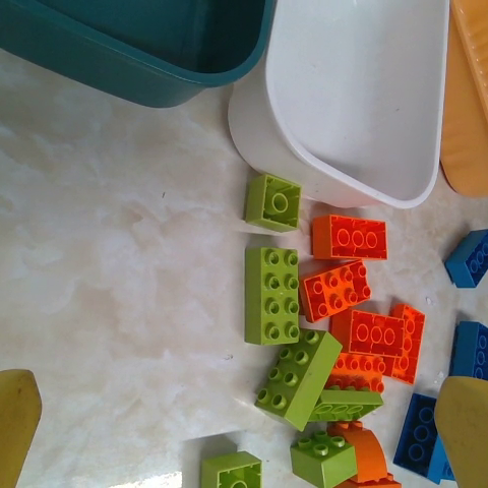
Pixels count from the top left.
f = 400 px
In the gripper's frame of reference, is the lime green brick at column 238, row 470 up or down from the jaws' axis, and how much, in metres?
down: 0.153 m
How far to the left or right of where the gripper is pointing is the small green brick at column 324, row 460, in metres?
right: 0.057 m
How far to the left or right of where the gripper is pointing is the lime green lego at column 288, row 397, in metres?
right: 0.032 m
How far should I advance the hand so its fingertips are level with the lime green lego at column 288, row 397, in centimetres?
11.6 cm
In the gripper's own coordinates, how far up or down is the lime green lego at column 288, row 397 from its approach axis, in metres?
down: 0.123 m
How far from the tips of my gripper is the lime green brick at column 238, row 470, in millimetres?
176 mm
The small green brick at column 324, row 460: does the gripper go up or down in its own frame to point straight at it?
down
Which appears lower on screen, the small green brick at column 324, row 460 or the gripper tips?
the small green brick at column 324, row 460
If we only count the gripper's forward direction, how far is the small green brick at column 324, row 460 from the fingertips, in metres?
0.103 m
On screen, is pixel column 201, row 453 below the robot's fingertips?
yes
